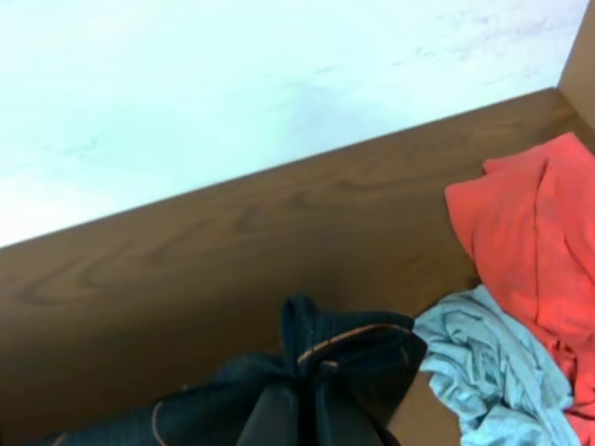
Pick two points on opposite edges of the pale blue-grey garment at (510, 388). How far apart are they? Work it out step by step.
True size ~ 11.6 cm
Edge pixels: (452, 410), (559, 371)
Size in pixels = sqrt((559 - 452)**2 + (410 - 371)**2) = 114 px
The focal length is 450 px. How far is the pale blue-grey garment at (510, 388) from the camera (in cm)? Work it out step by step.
Depth = focal length * true size / size in pixels = 450 * 11.6 / 114 = 45.8 cm
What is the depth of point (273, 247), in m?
0.640
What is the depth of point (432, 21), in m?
0.577
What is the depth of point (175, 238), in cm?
67.3
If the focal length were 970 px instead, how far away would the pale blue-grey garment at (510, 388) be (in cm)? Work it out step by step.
Depth = focal length * true size / size in pixels = 970 * 11.6 / 114 = 98.7 cm
